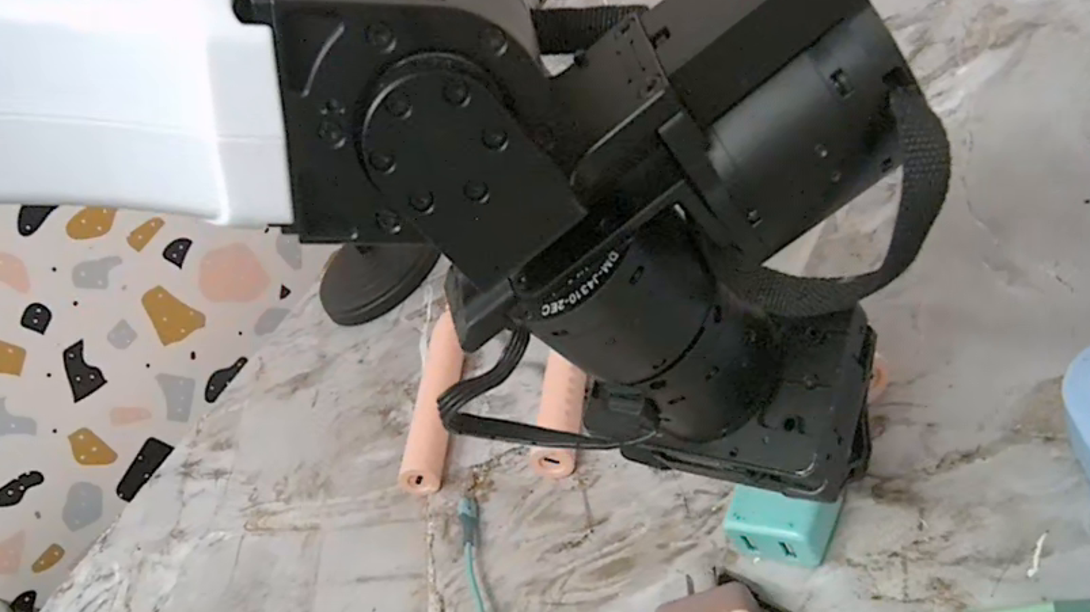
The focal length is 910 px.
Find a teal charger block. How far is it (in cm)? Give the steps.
Position in the image: (782, 529)
Edges: (726, 520), (833, 534)
Size in pixels = sqrt((833 - 726)^2 + (534 - 520)^2) = 108 px
Physical size ≈ 4.4 cm
Depth = focal length * physical size / size in pixels = 910 * 4.4 / 108 = 37.1 cm
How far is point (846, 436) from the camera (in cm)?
31.8
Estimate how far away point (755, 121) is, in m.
0.233
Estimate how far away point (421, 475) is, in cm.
54.0
